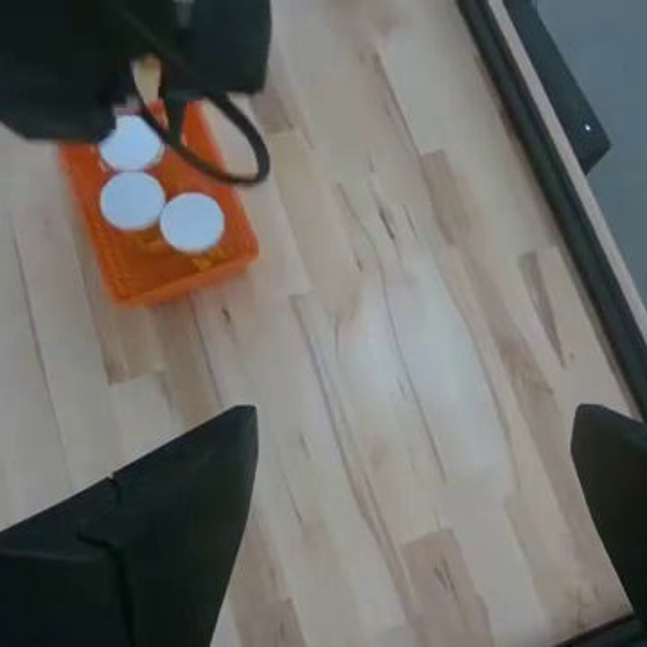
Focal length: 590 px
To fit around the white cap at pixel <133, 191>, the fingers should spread 4.6 cm.
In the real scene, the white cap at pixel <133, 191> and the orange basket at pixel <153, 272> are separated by 7.6 cm, point to point.
